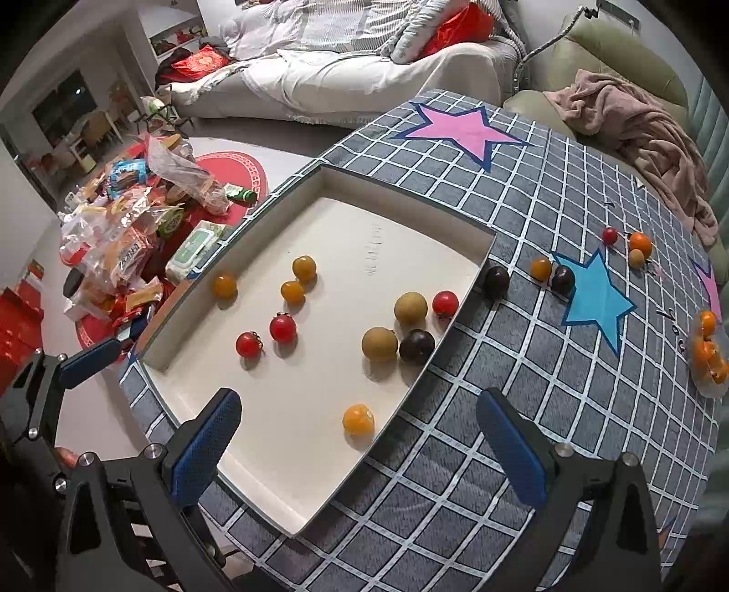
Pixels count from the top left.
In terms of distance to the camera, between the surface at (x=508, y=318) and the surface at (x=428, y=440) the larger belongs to the surface at (x=508, y=318).
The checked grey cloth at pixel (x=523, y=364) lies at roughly 19.9 cm from the camera.
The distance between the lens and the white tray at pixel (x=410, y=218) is 26.7 cm.
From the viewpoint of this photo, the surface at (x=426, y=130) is 36.5 cm away.
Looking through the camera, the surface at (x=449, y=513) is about 15.7 cm away.
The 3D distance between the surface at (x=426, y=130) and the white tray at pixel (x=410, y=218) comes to 22.2 cm.
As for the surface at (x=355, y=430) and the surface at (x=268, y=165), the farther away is the surface at (x=268, y=165).
